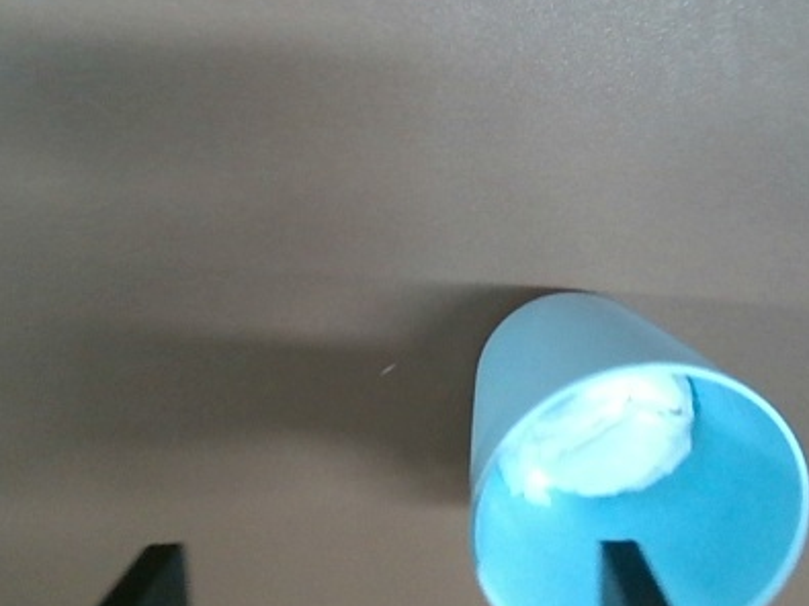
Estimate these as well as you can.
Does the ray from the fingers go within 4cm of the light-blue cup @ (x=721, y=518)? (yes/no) no
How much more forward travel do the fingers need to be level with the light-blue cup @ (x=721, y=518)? ~4.2cm
